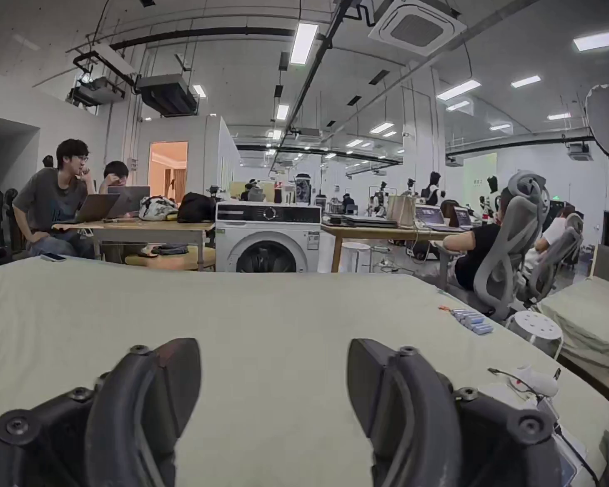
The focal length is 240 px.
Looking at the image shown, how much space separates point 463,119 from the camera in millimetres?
6472

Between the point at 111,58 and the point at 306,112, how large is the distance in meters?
6.945

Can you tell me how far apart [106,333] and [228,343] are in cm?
29.4

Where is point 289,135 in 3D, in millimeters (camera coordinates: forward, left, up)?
(8103, 474, 3955)

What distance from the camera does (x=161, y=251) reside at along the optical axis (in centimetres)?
166.0

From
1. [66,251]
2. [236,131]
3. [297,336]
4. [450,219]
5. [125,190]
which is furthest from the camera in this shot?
[236,131]

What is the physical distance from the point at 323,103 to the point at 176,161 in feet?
18.769

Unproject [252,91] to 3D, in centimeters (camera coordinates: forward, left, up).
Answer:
(701.3, 167.4, 531.8)

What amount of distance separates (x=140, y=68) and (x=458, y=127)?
33.012 ft

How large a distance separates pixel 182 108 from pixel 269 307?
6063mm

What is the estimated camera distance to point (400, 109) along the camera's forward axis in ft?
20.774

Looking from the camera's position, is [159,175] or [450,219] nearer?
[450,219]

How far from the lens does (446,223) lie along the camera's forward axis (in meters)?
1.819

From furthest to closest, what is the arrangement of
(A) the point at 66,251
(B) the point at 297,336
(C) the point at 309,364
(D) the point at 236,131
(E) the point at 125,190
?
(D) the point at 236,131 > (E) the point at 125,190 > (A) the point at 66,251 > (B) the point at 297,336 > (C) the point at 309,364

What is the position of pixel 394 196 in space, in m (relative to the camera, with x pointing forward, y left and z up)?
(1.517, -0.616, 0.314)

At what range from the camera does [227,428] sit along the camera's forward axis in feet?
0.818

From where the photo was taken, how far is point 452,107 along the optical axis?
6.072m

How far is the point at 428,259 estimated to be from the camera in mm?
3809

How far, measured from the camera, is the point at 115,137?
13.610 feet

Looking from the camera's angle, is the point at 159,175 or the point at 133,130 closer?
the point at 133,130

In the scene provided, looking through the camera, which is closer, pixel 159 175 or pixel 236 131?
pixel 159 175

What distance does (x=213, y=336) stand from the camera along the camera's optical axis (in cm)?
47.9

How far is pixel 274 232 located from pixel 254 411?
104.4 centimetres
